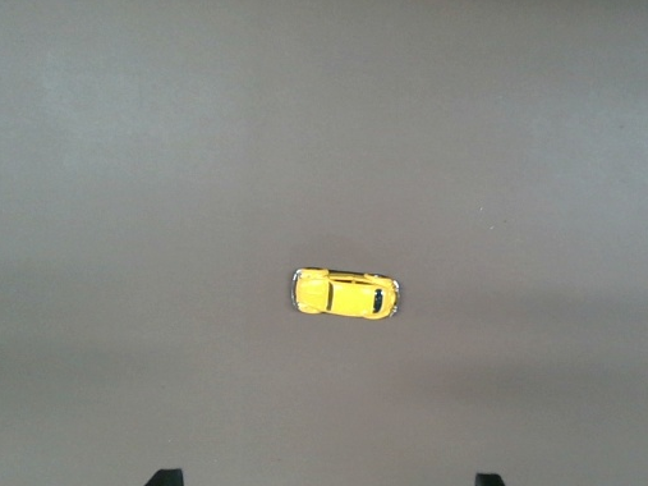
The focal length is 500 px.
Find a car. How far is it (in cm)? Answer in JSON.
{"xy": [347, 293], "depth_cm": 50.4}
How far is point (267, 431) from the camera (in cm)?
57.1
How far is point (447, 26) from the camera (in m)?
0.480
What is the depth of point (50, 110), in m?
0.486
